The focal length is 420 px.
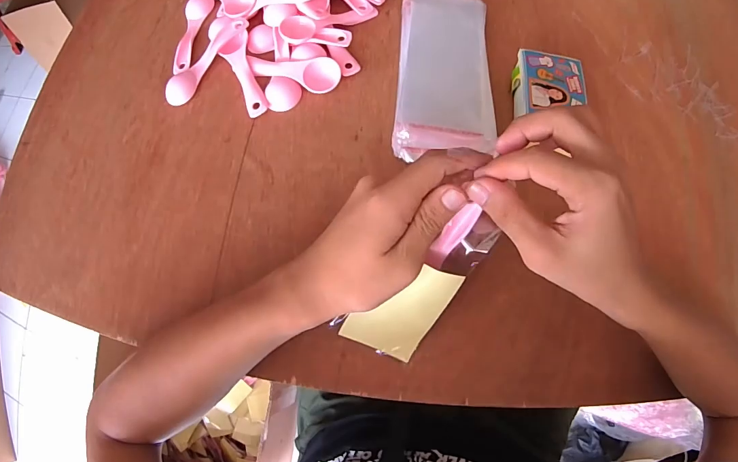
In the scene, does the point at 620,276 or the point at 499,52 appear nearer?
the point at 620,276

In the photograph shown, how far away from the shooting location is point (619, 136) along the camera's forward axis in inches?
14.69

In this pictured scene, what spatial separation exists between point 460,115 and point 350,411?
1.244ft

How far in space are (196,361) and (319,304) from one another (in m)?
0.099

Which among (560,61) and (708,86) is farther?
(708,86)

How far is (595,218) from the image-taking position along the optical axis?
19.6cm

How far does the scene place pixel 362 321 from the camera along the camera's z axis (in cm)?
31.2

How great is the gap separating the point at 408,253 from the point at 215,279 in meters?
0.184

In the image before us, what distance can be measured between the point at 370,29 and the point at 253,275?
270mm

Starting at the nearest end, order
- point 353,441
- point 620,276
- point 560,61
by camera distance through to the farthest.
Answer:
point 620,276 → point 560,61 → point 353,441

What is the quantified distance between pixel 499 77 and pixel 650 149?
18.4 centimetres

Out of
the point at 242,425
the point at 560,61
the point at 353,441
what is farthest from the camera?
the point at 242,425

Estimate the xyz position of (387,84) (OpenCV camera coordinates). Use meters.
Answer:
(0.016, -0.139, 0.384)

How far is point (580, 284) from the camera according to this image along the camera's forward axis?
8.54 inches

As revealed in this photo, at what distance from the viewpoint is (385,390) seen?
31.5 centimetres

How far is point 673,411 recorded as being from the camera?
47.4 centimetres

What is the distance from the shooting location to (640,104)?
384mm

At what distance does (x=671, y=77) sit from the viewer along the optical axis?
0.397m

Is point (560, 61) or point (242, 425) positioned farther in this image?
point (242, 425)

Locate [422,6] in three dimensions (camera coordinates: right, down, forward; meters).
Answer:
(0.049, -0.225, 0.379)

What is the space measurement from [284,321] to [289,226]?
11.3 centimetres

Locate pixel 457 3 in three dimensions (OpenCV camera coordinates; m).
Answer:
(0.086, -0.235, 0.384)

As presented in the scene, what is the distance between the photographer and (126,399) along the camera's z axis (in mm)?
263
